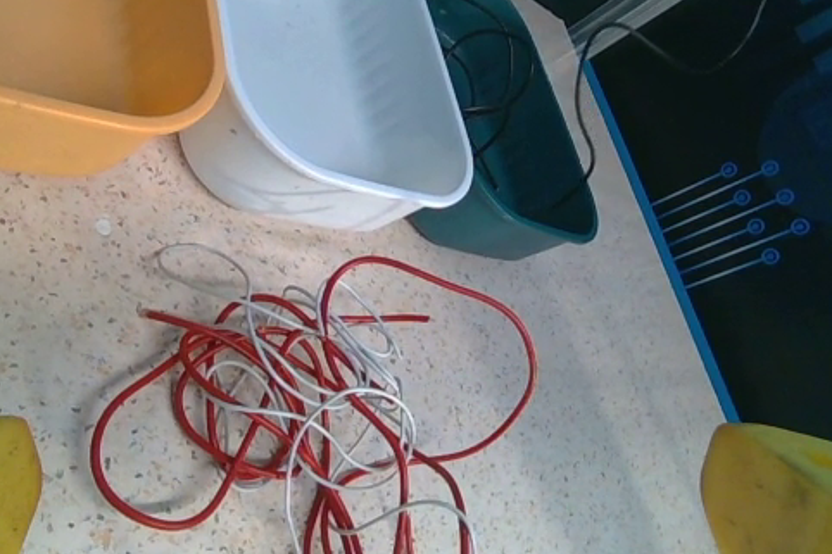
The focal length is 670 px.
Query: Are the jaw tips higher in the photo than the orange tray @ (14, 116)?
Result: No.
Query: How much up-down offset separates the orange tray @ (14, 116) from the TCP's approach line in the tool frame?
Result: Up by 0.004 meters.
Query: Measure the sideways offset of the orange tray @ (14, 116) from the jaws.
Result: Left by 0.111 meters.
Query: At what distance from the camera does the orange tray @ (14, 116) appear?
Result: 0.209 meters.
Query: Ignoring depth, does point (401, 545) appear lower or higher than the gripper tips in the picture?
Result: Lower.
